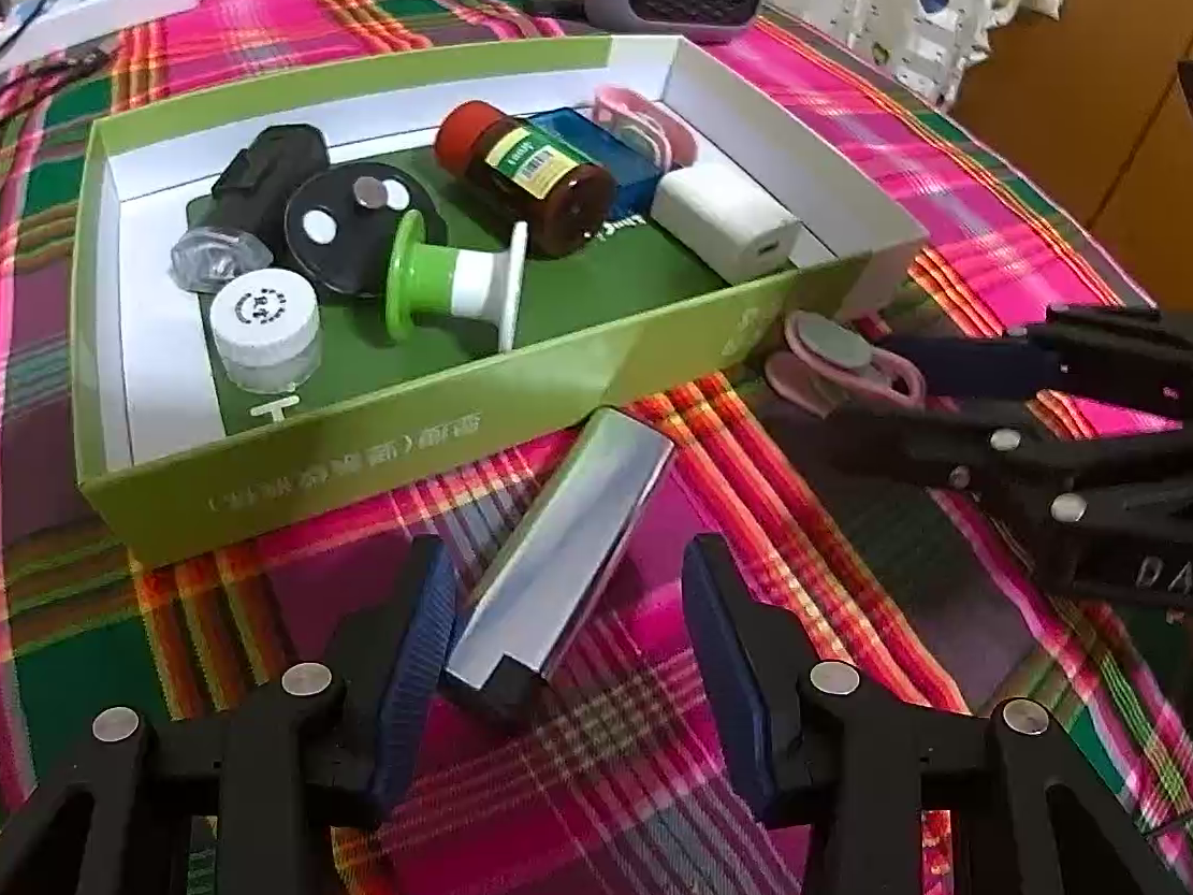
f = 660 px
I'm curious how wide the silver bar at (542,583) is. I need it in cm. 2.1cm or so.
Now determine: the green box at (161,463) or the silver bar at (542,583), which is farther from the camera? The silver bar is farther.
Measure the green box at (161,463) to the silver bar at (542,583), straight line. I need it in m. Roughly 0.075m.
